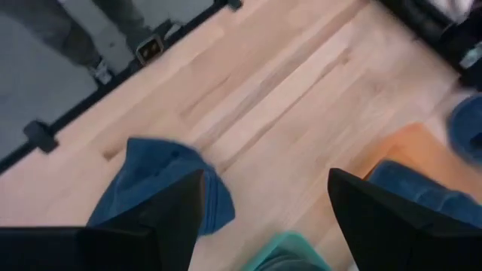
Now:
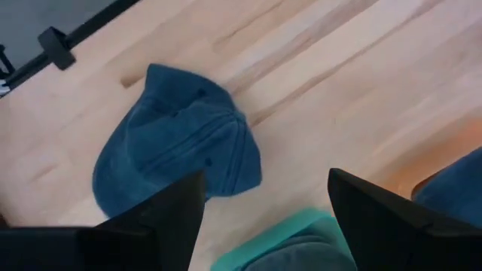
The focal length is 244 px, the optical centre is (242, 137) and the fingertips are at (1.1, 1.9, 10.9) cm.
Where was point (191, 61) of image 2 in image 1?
[162, 131]
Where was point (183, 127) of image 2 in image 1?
[166, 182]
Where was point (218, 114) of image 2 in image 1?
[192, 168]
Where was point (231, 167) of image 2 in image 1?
[209, 206]
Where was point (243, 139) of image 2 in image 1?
[216, 185]
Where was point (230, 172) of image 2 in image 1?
[210, 213]
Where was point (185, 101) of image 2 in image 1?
[163, 162]
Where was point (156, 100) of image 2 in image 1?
[138, 166]
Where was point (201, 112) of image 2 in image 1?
[178, 169]
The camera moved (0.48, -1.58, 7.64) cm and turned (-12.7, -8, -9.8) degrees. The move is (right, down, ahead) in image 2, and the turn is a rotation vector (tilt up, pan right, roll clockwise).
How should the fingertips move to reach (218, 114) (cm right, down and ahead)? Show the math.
Same point in image 1: (192, 168)
Lens distortion: small
Corrected for the turn = (192, 168) rotated by (12.7, 8, 9.8) degrees = (227, 108)
Shift in x = 227 - 218 = 9 px, too small to triangulate
Depth ~ 25.1 cm
Right of the camera = (x - centre x) * depth / focal length = (218 - 242) * 25.1 / 244 = -2.5 cm
Down from the camera = (y - centre y) * depth / focal length = (114 - 137) * 25.1 / 244 = -2.4 cm
Offset = (right, down, depth) - fingertips = (-2.5, -2.4, 25.1) - (1.1, 1.9, 10.9) = (-3.6, -4.3, 14.2) cm
Would closing now pinch that exact spot? no
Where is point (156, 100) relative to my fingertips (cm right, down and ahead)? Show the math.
Same point in image 1: (138, 166)
Lens distortion: small
Corrected for the turn = (138, 166) rotated by (12.7, 8, 9.8) degrees = (177, 97)
Shift in x = 177 - 156 = 21 px
Pixels from centre = 177 - 242 = -65 px
Depth = (focal length * move right - pixels from centre * move ahead) / shift = (244 * 0.48 - (-65) * 7.64) / 21 = (117.12 - (-496.6)) / 21 = 613.72 / 21 = 29.2 cm
Right of the camera = (x - centre x) * depth / focal length = (156 - 242) * 29.2 / 244 = -10.3 cm
Down from the camera = (y - centre y) * depth / focal length = (100 - 137) * 29.2 / 244 = -4.4 cm
Offset = (right, down, depth) - fingertips = (-10.3, -4.4, 29.2) - (1.1, 1.9, 10.9) = (-11.4, -6.3, 18.3) cm
Would closing now pinch that exact spot? no
